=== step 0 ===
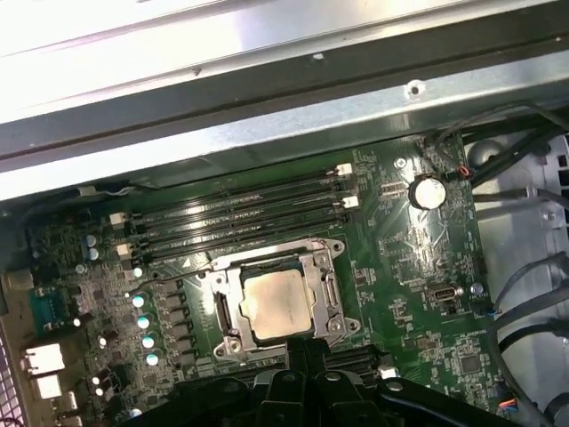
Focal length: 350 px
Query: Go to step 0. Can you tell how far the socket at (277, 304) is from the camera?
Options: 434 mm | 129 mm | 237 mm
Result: 237 mm
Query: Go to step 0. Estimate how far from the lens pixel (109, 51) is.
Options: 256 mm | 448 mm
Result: 256 mm
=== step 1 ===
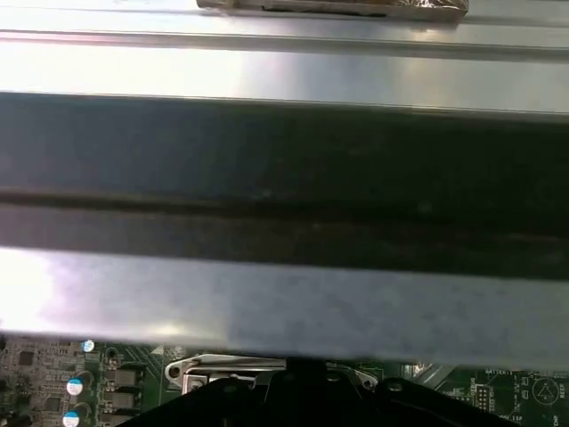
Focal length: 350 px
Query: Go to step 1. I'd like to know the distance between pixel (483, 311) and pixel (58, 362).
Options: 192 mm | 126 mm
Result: 192 mm
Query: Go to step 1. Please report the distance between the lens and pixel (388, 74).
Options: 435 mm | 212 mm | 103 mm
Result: 212 mm
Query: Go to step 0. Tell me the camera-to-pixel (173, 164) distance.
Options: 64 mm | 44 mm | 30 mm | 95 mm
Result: 95 mm
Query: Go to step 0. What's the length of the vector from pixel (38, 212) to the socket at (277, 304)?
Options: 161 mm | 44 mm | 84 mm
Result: 161 mm
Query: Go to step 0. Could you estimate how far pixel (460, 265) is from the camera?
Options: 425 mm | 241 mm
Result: 241 mm
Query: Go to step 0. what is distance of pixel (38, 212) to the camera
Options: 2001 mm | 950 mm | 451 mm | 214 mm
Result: 214 mm
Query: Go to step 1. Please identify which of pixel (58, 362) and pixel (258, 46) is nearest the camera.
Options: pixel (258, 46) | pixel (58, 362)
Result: pixel (58, 362)
